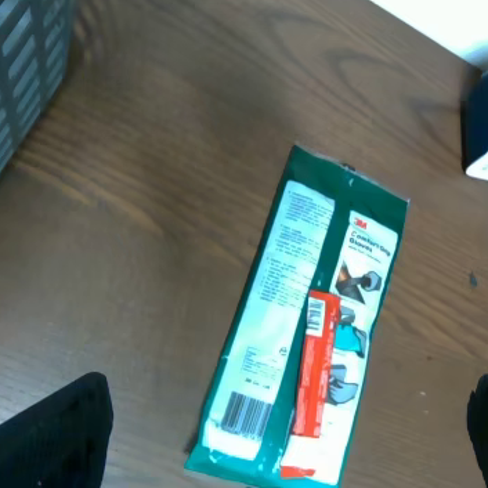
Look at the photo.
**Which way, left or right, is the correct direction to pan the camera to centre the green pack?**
right

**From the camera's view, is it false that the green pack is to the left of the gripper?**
yes

